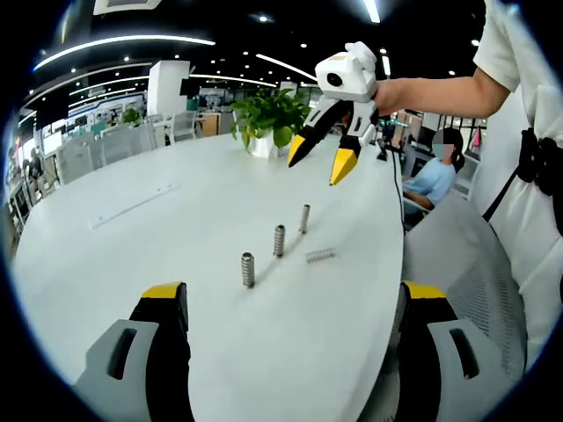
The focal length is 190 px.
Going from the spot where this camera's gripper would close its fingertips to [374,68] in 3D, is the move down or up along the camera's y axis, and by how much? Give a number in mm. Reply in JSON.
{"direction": "up", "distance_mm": 241}

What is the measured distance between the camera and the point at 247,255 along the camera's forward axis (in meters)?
0.211

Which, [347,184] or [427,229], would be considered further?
[347,184]

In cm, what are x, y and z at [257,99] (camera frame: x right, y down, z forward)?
(-13.3, -43.5, 67.0)

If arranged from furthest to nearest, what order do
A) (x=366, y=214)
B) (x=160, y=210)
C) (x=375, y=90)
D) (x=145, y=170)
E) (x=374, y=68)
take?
(x=145, y=170) > (x=366, y=214) > (x=160, y=210) > (x=375, y=90) > (x=374, y=68)

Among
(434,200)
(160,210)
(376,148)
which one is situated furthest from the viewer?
(376,148)

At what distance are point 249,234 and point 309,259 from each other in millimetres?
120

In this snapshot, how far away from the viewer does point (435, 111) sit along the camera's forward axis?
225 millimetres

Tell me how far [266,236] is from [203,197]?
0.211 meters

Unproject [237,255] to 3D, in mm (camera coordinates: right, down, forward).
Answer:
(-84, 80, 286)

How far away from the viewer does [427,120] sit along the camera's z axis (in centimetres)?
375.3

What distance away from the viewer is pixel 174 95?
412.4cm

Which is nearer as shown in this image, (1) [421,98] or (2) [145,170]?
(1) [421,98]

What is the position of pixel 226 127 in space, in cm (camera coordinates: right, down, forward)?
(-163.4, -201.6, 434.0)

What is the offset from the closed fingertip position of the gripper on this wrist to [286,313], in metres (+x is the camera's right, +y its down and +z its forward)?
(-0.008, 0.077, 0.091)

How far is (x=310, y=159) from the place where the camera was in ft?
2.691

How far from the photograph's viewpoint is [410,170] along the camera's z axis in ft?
7.934

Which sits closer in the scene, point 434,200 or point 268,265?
point 268,265

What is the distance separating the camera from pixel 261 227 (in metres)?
0.357

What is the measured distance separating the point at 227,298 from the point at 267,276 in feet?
0.225

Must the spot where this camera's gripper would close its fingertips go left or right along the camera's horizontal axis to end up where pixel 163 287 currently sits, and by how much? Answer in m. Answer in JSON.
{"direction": "left", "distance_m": 0.072}

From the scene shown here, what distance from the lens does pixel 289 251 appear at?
309 millimetres

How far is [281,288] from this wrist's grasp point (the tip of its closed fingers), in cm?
13.8

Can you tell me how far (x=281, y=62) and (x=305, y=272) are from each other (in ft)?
20.071

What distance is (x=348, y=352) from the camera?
16.0 centimetres

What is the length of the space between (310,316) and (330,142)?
1290mm

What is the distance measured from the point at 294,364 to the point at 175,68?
660.6 cm
